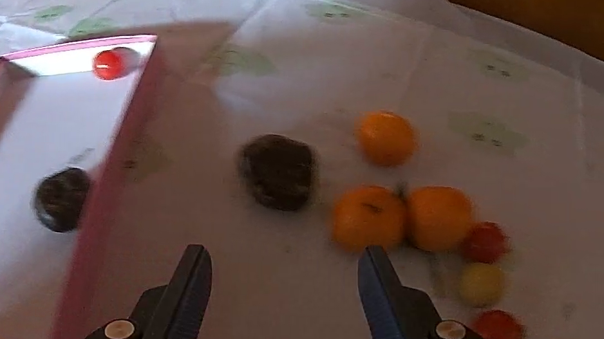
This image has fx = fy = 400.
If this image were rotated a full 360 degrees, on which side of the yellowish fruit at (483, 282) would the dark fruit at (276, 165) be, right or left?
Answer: Left.
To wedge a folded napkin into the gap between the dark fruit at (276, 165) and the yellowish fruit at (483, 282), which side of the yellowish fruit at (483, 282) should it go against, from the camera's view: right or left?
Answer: Left.
